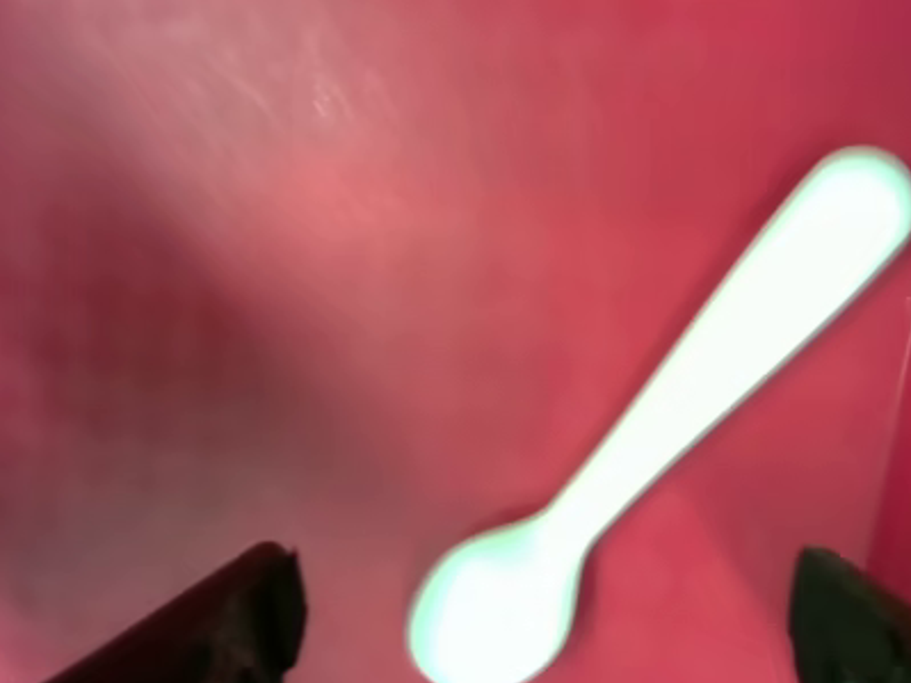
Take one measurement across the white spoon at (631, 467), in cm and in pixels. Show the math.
True span ≈ 15.8 cm
Edges: (430, 679), (910, 175)
Span in pixels = √((910 − 430)² + (679 − 175)²) = 696 px
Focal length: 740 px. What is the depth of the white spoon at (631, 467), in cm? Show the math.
Distance = focal length × true span / span in pixels = 740 × 15.8 / 696 = 16.8 cm
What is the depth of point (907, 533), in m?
0.150
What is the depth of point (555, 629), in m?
0.171
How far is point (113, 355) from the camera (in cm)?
19.9
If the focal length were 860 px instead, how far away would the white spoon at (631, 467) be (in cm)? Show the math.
Distance = focal length × true span / span in pixels = 860 × 15.8 / 696 = 19.5 cm
